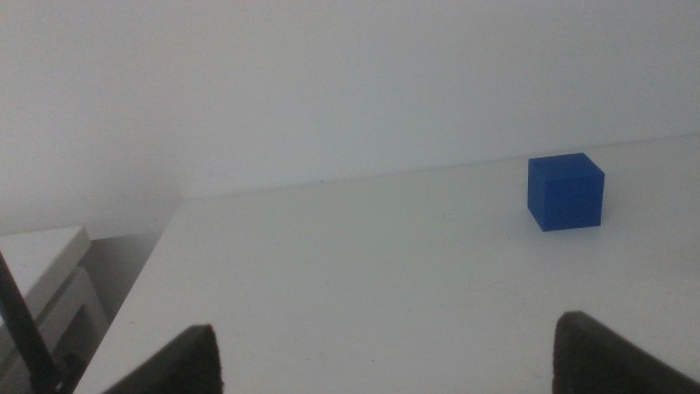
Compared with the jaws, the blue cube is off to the right.
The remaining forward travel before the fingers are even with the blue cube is 13.7 in.
